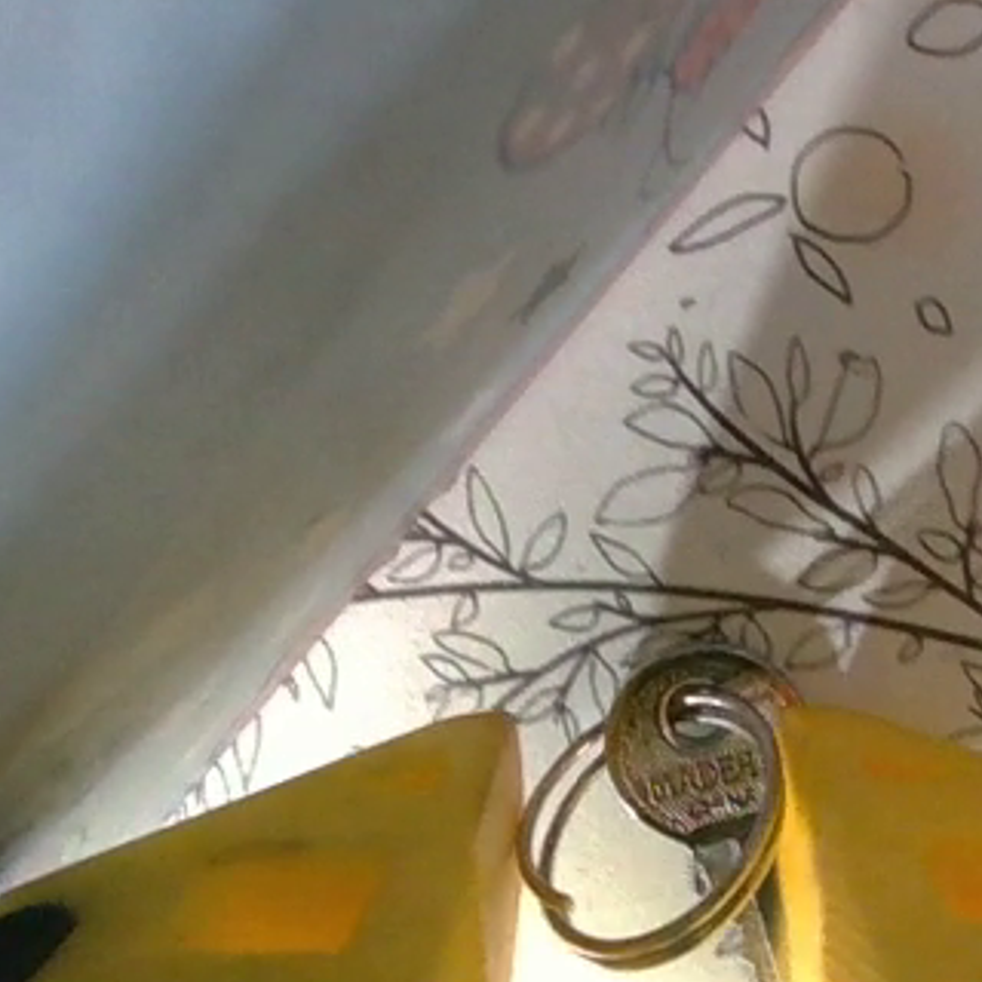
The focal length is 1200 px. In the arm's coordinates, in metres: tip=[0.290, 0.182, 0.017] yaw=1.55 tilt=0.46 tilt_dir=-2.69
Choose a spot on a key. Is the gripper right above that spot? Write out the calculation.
Key: at (698, 762)
Spot straight below the gripper: (661, 749)
Offset right in the image ≈ 0.003 m
Offset up in the image ≈ -0.001 m
Image right, in the arm's axes = (cos(yaw), sin(yaw)) = (cos(1.55), sin(1.55)) = (0.021, 1.000)
Image up, in the arm's axes = (-sin(yaw), cos(yaw)) = (-1.000, 0.021)
Move = offset right × image right + offset up × image up = 0.003 × (0.021, 1.000) + (-0.001) × (-1.000, 0.021) = (0.001, 0.003) m
Goal = tip + move = (0.290, 0.182) + (0.001, 0.003) = (0.291, 0.185) m
Distance to move = √(0.001² + 0.003²) = 0.003 m
Lined up (within 0.02 m)? 0.003 < 0.02, so yes
